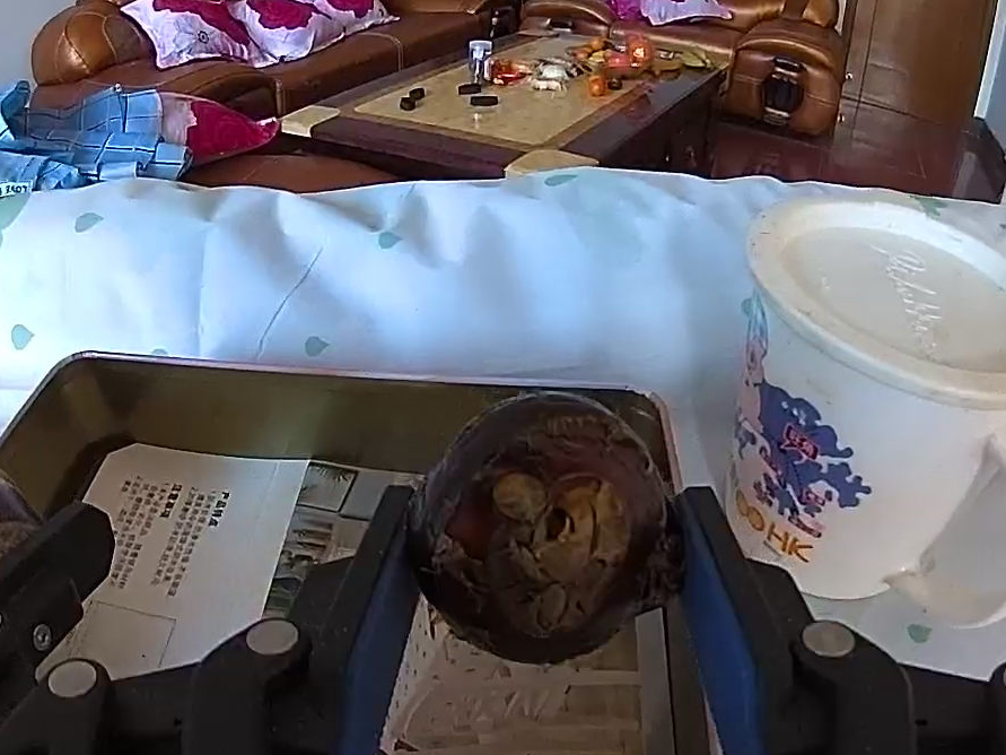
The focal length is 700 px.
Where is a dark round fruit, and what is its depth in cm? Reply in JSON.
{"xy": [544, 534], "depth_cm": 9.7}
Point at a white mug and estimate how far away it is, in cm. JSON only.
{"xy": [902, 355], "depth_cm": 14.0}
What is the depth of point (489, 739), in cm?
15.4
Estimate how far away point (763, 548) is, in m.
0.20
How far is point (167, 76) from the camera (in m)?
1.81
